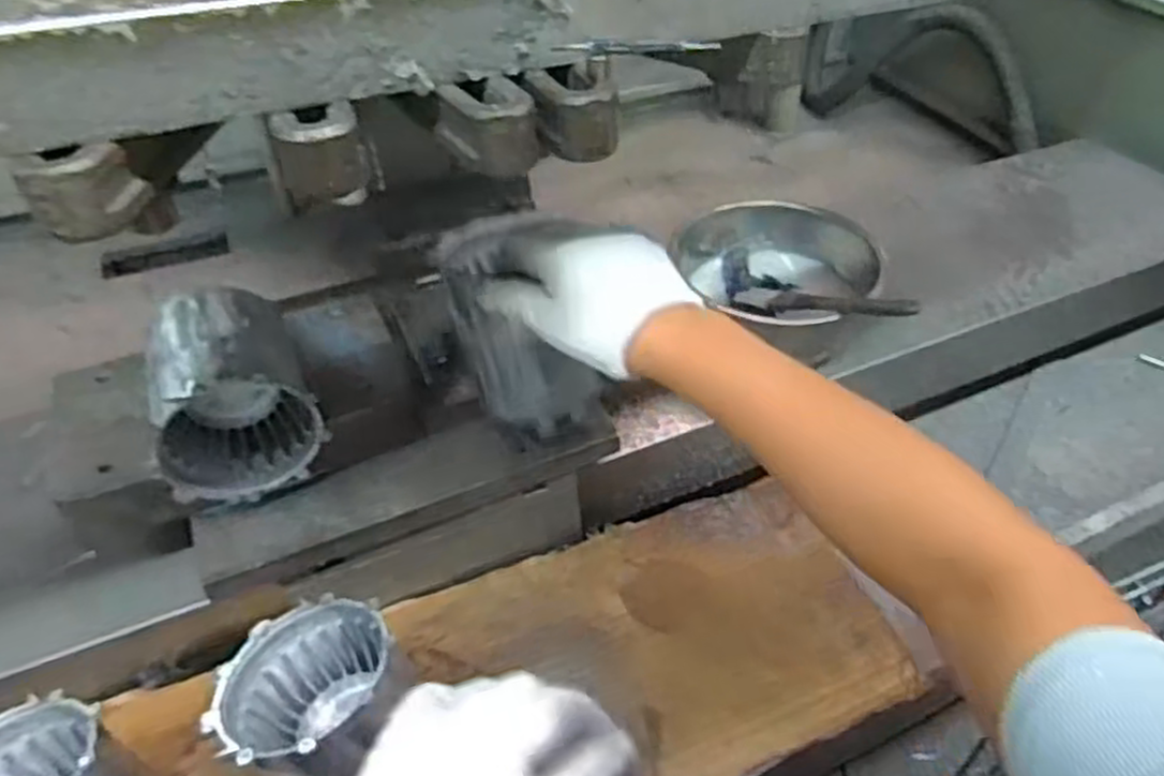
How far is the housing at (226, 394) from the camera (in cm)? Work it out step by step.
Edges: (236, 287), (236, 502)
True span ~ 14.0 cm
Apparent span = 502 - 287 = 215 px
Focal length ~ 820 px
Depth = focal length * true span / apparent span = 820 * 14.0 / 215 = 53.4 cm
